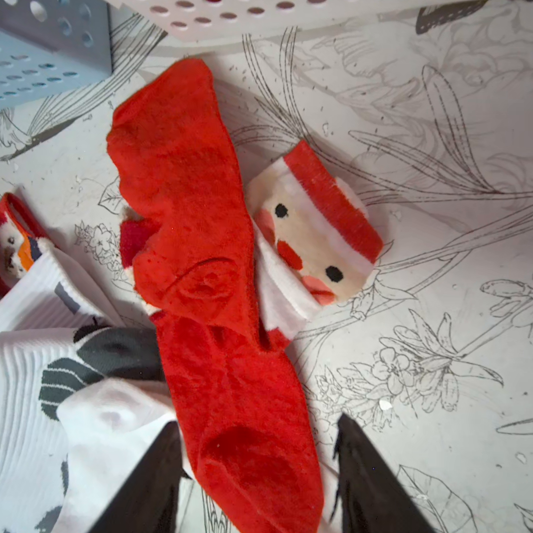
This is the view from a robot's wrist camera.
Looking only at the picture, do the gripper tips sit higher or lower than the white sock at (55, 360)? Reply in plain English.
The gripper tips are lower in the picture.
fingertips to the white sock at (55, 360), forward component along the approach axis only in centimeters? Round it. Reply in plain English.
The white sock at (55, 360) is 11 cm ahead.
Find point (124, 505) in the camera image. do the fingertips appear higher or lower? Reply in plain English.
The fingertips are higher in the camera image.
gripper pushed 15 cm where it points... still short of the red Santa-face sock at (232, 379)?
No.
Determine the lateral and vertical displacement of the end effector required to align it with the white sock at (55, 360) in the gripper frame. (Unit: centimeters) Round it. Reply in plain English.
In the end effector's frame, pointing the fingers straight at the white sock at (55, 360) calls for a shift of 14 cm to the left and 7 cm down.
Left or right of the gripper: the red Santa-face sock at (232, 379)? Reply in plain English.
The answer is left.
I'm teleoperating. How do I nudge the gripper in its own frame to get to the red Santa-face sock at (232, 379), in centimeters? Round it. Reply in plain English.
It's 2 cm to the left, 6 cm down and 8 cm forward in the gripper's frame.
